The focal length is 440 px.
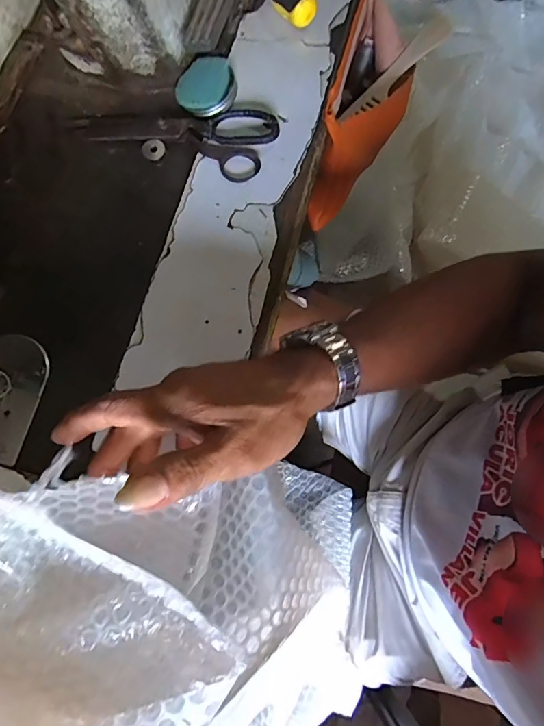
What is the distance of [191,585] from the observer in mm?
307

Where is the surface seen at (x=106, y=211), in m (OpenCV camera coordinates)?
(-0.147, -0.136, 0.399)

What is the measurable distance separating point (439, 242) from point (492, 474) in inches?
20.77

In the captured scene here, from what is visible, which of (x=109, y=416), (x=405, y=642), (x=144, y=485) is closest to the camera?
(x=144, y=485)

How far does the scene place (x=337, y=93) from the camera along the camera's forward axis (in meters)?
0.43

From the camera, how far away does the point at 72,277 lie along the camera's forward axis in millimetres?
395

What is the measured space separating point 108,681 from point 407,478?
0.34 meters

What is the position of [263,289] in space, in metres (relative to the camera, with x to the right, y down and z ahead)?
(-0.007, -0.063, 0.371)

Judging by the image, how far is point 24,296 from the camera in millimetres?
389

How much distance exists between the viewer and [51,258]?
39.3cm

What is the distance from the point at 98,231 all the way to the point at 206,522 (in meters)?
0.27

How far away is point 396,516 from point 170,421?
325mm

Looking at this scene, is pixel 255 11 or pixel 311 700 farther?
pixel 311 700

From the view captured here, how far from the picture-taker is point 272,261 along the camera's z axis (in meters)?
0.38

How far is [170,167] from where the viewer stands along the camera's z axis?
40.1cm

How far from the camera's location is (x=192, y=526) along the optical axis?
0.30 m

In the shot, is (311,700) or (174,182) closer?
(174,182)

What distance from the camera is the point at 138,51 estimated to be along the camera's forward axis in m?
0.37

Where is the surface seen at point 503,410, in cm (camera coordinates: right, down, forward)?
(20.8, 4.2, 38.4)

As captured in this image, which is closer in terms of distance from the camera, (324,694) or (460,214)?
(324,694)

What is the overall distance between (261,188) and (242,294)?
100 mm

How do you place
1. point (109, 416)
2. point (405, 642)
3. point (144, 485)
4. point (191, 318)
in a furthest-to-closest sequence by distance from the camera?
point (405, 642) → point (191, 318) → point (109, 416) → point (144, 485)

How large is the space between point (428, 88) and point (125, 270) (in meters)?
0.70
